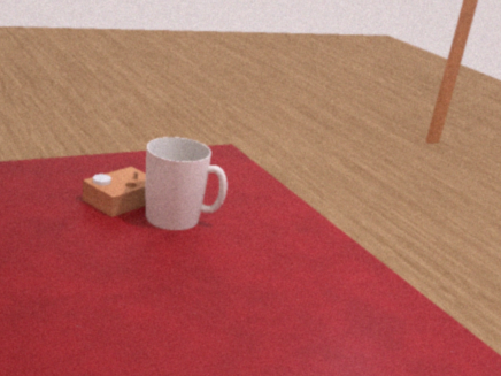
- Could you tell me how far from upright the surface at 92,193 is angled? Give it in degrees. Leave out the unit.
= 1
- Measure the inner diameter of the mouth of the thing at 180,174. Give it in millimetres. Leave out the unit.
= 85
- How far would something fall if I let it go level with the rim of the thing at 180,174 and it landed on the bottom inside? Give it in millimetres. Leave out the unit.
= 98
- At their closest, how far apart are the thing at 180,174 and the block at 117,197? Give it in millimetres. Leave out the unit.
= 10
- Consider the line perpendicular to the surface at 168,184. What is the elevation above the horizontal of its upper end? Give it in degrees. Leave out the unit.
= 3
